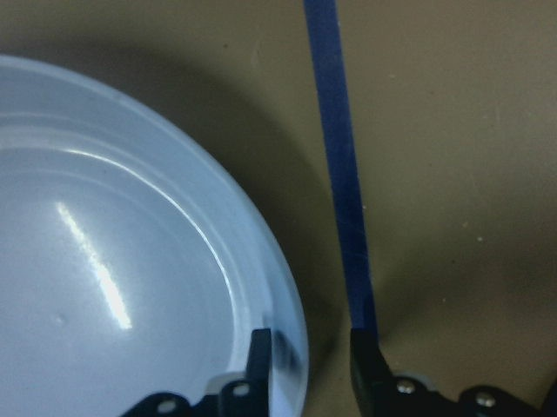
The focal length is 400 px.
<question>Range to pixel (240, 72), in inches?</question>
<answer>5.2 in</answer>
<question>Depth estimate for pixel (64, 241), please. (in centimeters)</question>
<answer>15.2 cm</answer>
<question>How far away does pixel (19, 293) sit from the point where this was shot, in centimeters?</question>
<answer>15.9 cm</answer>
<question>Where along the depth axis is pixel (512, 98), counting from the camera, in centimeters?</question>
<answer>13.1 cm</answer>
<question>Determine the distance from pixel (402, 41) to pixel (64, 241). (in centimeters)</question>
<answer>13.9 cm</answer>
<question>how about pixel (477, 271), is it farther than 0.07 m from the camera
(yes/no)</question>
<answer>Yes</answer>
